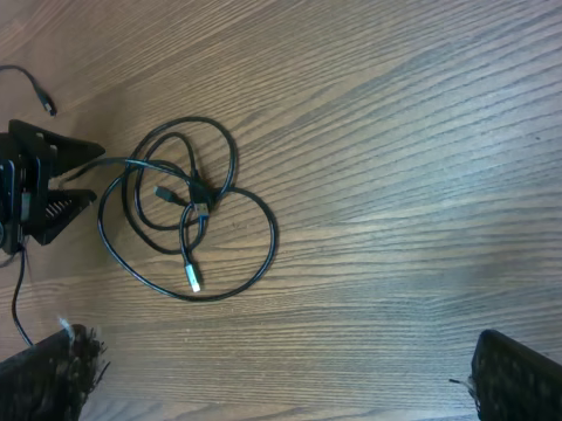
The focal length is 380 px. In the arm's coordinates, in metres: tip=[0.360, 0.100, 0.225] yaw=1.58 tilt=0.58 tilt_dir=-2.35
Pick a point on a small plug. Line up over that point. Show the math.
Small plug: pixel (189, 267)
Going straight down, the gripper lands at: (412, 244)
Gap right in the picture ≈ -0.225 m
Gap up in the picture ≈ -0.036 m
Picture right, in the arm's axes = (cos(yaw), sin(yaw)) = (cos(1.58), sin(1.58)) = (-0.009, 1.000)
Picture up, in the arm's axes = (-sin(yaw), cos(yaw)) = (-1.000, -0.009)
Move = gap right * picture right + gap up * picture up = -0.225 * (-0.009, 1.000) + (-0.036) * (-1.000, -0.009) = (0.038, -0.225) m
Goal = tip + move = (0.360, 0.100) + (0.038, -0.225) = (0.398, -0.125) m
Distance to move = sqrt(0.038^2 + (-0.225)^2) = 0.228 m
Lined up already (within 0.02 m)? 0.228 >= 0.02, so no
